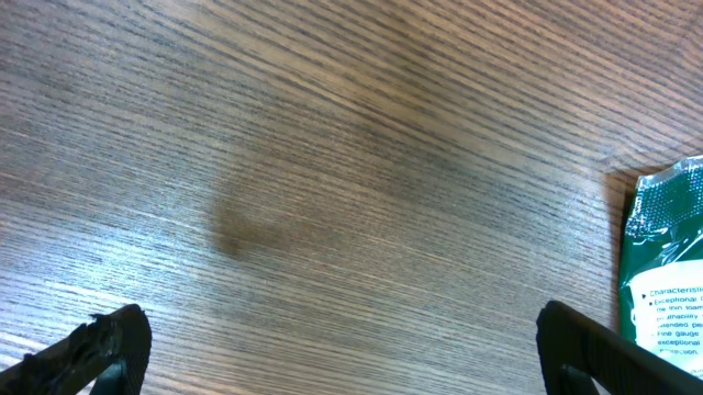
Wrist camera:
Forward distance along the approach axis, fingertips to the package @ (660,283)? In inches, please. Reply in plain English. Looking down the gripper's axis, the fingertips are behind the package @ (660,283) by 1.6 inches.
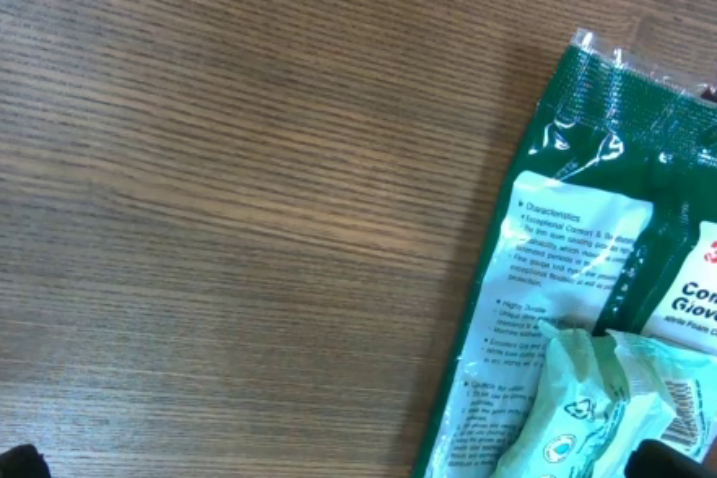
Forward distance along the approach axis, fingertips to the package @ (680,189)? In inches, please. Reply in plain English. Looking down the gripper's axis, the fingertips are behind the package @ (680,189) by 4.3 inches.
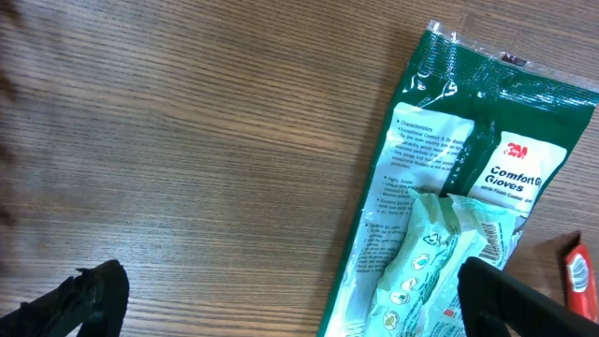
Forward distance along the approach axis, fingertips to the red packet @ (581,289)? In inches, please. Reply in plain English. Looking down the gripper's axis, the fingertips are behind the red packet @ (581,289) by 4.5 inches.
